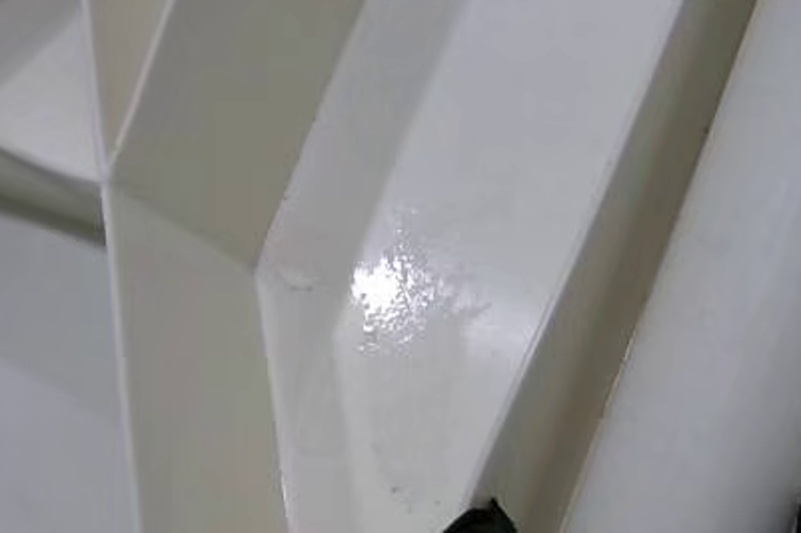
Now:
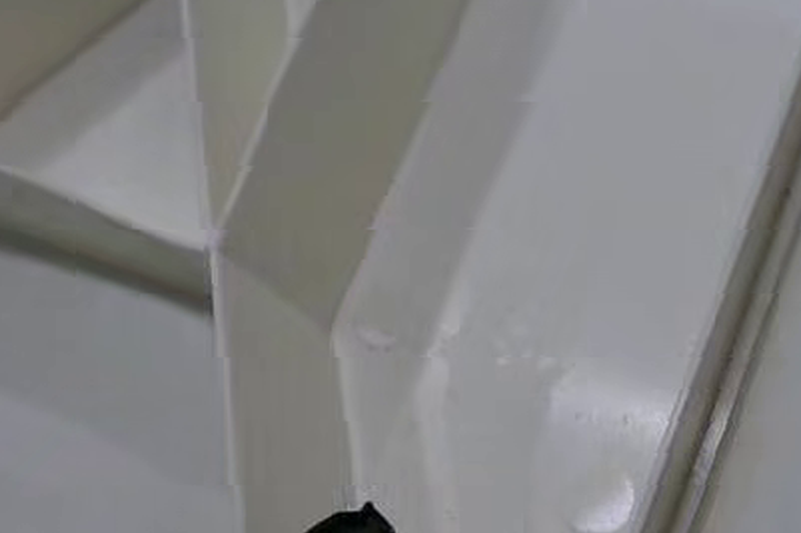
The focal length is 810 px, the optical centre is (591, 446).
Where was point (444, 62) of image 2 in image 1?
out of view
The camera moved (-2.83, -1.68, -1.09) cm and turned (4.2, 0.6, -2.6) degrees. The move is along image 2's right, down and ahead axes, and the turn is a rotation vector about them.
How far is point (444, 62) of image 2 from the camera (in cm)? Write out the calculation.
Match in image 1: out of view, so can't triangulate
Depth ≈ 18.2 cm
